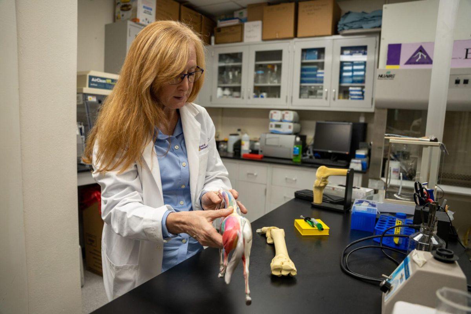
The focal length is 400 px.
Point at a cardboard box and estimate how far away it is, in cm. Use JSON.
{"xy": [93, 237], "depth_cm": 260.8}
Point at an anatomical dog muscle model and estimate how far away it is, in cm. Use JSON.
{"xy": [235, 241], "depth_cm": 117.5}
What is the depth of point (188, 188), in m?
1.531
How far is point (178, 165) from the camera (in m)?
1.514
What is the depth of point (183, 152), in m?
1.545
